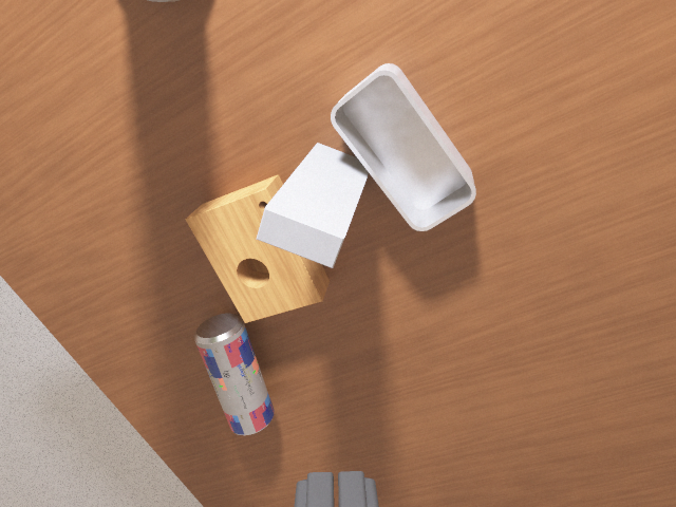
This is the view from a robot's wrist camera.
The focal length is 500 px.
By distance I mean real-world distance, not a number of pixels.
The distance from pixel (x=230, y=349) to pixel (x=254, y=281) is 7.8 centimeters.
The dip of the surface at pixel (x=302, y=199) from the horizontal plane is 90 deg.
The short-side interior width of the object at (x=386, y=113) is 5.5 centimeters.
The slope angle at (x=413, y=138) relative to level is 0 deg.
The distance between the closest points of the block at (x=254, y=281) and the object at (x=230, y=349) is 1.6 centimeters.
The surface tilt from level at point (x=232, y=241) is 0 deg.
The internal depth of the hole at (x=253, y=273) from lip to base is 3.1 centimeters.
